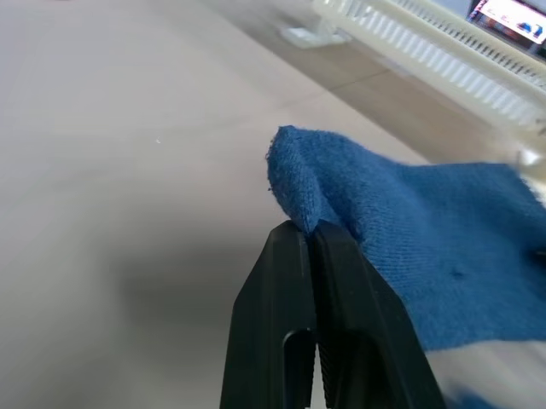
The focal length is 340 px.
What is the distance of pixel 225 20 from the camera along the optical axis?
0.409 m

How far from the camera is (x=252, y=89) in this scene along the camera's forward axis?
0.308 metres

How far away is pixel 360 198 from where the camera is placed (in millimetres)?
103

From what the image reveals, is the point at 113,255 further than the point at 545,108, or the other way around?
the point at 545,108

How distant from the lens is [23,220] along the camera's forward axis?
0.145 meters

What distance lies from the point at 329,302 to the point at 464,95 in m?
0.333

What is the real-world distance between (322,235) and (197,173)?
142 millimetres

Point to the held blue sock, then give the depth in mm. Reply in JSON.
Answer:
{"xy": [426, 238], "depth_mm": 123}

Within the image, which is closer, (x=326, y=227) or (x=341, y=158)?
(x=326, y=227)

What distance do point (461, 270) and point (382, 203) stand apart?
51 millimetres

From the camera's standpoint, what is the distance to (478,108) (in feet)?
1.052

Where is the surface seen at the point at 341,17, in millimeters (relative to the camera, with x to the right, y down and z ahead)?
(72, -203, 355)

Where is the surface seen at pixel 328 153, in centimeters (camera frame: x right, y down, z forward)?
(1.8, -1.7, 10.7)

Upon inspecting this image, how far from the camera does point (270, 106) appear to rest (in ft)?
0.976

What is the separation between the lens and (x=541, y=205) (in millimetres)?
148

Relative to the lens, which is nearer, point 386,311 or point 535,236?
point 386,311

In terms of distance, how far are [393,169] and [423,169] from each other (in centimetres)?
2.1

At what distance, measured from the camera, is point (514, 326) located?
12.5cm
